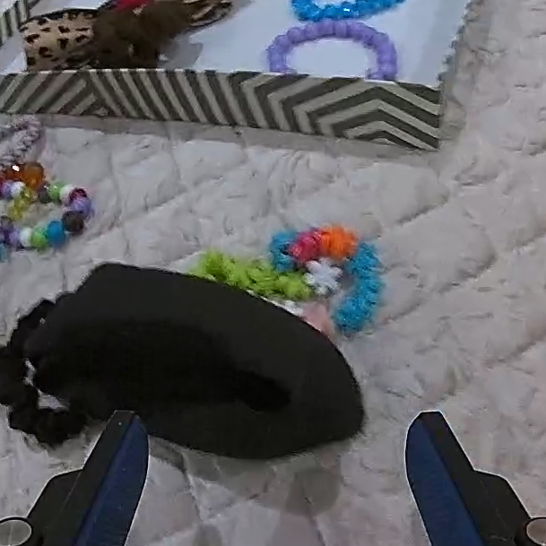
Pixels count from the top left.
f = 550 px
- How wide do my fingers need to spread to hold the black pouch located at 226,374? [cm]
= 4.9
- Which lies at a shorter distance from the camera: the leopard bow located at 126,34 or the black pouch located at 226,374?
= black pouch
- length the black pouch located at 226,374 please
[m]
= 0.104
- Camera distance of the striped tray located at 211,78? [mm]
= 234
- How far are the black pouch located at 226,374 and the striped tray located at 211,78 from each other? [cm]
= 14.7
